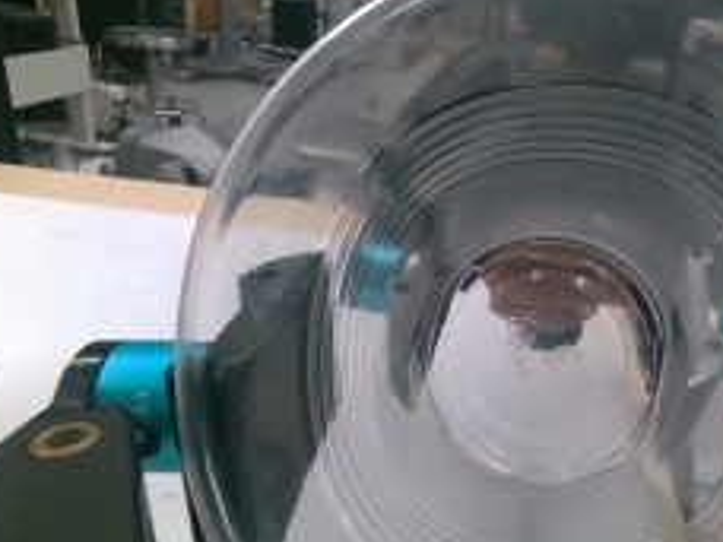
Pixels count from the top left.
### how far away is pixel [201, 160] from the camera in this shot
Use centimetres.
It's roughly 219.8 centimetres from the lens.

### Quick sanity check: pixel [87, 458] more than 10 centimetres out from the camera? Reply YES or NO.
NO.

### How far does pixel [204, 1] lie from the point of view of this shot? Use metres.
Pixel [204, 1] sits about 3.902 metres away.

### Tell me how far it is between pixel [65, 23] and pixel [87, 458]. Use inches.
Looks like 112.2 inches.

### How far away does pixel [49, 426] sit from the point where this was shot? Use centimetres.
I'd estimate 7.8 centimetres.

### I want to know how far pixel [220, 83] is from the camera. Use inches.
It's 144.6 inches away.

